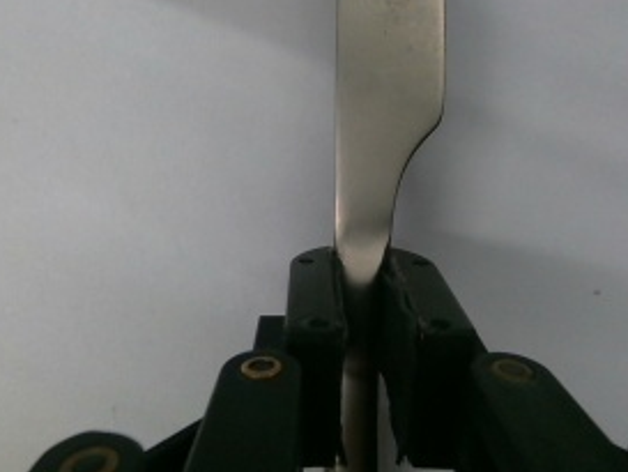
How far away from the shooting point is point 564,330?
0.384ft

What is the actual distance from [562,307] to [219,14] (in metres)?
0.108

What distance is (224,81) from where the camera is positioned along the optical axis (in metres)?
0.123

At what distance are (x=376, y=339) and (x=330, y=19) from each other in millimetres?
78

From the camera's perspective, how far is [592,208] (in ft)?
0.385

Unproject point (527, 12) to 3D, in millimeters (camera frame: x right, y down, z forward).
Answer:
(51, -53, 120)

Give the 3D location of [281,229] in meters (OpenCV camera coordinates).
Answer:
(-0.008, -0.002, 0.122)

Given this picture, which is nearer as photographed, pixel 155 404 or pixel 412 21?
pixel 412 21

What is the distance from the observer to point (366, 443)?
0.092 metres

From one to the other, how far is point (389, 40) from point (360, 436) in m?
0.072

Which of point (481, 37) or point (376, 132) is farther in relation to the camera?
point (481, 37)

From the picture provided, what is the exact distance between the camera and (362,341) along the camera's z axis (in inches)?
3.70

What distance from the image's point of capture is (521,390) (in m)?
0.064

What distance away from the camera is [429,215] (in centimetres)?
12.0

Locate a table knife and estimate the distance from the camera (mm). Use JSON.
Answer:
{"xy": [383, 100], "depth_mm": 90}

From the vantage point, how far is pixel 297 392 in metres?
0.064

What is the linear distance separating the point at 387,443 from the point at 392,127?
62 mm

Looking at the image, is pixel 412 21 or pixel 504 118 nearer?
pixel 412 21
